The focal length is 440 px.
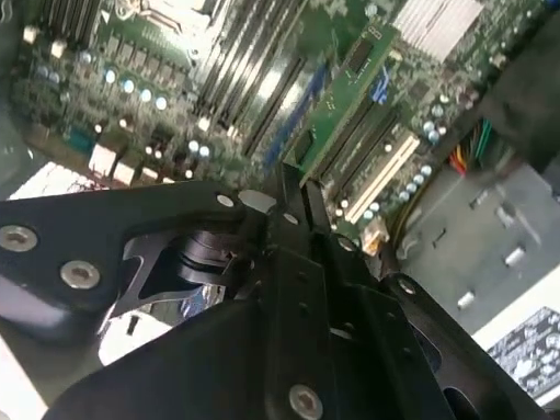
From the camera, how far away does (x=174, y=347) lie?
72 mm

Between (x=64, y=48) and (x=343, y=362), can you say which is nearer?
(x=343, y=362)

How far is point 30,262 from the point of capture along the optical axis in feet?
0.229

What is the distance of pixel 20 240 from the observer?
7.3 centimetres

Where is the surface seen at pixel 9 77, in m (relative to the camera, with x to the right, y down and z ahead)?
(-0.204, -0.100, 0.316)

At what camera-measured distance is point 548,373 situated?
254 mm

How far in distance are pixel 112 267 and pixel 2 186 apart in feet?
0.818

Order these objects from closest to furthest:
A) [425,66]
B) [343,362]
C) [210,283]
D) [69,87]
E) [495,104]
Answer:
[343,362] → [210,283] → [495,104] → [425,66] → [69,87]

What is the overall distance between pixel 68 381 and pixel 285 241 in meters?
0.061

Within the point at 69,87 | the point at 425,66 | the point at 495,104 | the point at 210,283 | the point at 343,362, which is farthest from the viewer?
the point at 69,87

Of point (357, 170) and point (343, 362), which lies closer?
point (343, 362)

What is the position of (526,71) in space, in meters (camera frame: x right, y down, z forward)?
(0.147, -0.082, 0.263)

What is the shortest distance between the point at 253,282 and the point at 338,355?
25 mm

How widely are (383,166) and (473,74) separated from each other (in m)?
0.089

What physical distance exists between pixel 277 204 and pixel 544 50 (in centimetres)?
21.5

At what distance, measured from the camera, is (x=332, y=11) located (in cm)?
29.1

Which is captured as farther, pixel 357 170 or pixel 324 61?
pixel 357 170

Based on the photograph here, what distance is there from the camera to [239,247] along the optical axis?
0.118 metres

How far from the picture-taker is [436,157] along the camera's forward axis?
328 millimetres

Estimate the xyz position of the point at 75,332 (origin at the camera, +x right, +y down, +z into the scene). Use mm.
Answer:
(-34, 20, 69)

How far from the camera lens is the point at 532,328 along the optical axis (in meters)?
0.237

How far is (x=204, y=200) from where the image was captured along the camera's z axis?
0.367 feet

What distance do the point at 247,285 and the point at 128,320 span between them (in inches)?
6.78
